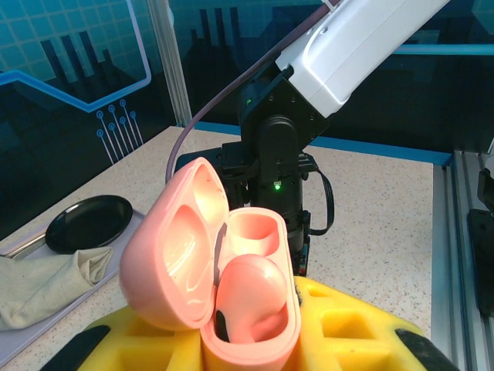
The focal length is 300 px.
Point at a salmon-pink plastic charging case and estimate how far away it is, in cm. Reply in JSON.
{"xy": [168, 277], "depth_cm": 5.1}
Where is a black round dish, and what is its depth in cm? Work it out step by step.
Pixel: (93, 222)
Edges: (45, 234), (132, 213)
Size in pixels = sqrt((132 - 45)**2 + (234 - 213)**2) = 89 px
True size ~ 14.9 cm
Depth = focal length * true size / size in pixels = 300 * 14.9 / 89 = 50.2 cm
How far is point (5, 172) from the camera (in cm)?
54.8
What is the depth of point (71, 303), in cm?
41.6
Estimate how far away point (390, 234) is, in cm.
47.5
